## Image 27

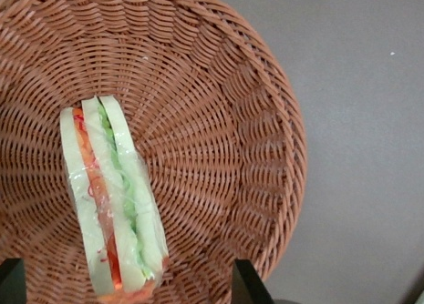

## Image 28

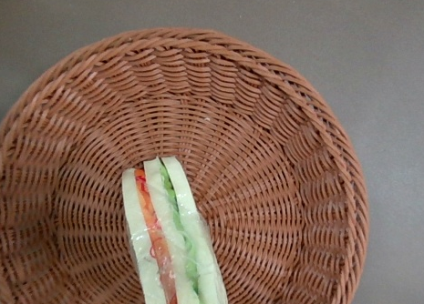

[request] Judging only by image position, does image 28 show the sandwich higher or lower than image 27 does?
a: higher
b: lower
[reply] b
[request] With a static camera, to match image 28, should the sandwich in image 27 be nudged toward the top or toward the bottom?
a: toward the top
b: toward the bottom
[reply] b
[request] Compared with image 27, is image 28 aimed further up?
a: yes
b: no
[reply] a
